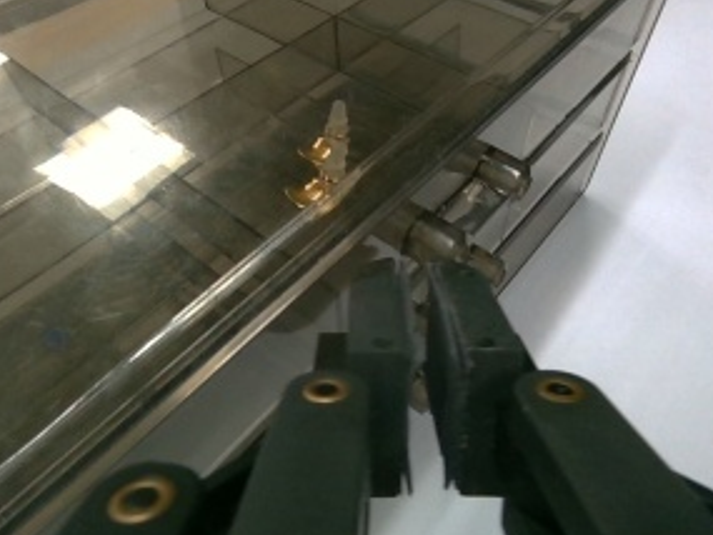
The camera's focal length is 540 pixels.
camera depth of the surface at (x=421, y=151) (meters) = 0.091
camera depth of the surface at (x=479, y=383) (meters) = 0.075
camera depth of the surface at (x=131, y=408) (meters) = 0.065
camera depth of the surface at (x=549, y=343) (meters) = 0.193
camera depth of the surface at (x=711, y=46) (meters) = 0.302
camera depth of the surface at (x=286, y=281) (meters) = 0.077
